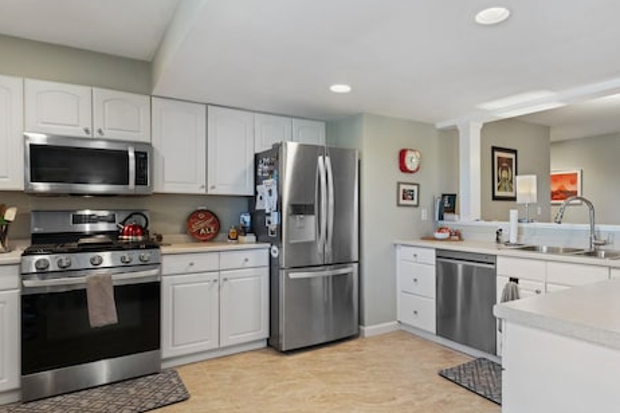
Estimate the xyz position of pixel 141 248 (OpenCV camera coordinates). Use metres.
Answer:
(-1.18, 0.30, 3.02)

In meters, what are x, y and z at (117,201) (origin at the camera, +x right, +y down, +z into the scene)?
(-1.59, -0.04, 3.58)

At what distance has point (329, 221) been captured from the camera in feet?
11.8

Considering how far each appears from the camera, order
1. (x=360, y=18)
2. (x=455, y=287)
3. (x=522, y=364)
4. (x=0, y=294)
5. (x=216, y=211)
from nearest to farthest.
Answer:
(x=522, y=364)
(x=360, y=18)
(x=0, y=294)
(x=455, y=287)
(x=216, y=211)

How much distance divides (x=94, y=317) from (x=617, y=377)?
2889 mm

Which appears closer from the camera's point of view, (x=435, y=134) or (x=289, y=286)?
(x=289, y=286)

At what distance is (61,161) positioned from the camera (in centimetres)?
311

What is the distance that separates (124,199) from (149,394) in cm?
163

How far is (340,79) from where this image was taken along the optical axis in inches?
115

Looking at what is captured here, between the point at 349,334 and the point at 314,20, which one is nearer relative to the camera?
the point at 314,20

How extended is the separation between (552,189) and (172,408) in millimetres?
6752

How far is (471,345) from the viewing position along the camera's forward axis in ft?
10.4

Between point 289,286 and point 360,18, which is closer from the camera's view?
point 360,18

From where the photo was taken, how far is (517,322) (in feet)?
3.34

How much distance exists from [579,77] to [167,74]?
9.60 feet

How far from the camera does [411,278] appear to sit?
380cm

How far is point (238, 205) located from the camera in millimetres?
4075

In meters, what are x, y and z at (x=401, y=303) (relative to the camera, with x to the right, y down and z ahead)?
(0.93, 0.97, 3.91)

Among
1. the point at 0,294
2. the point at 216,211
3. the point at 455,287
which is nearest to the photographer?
the point at 0,294

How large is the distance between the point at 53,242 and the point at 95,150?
0.78 m

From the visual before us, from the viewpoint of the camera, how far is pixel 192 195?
3.88 meters

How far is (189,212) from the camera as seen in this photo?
387 cm

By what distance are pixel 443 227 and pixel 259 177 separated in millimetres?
1960
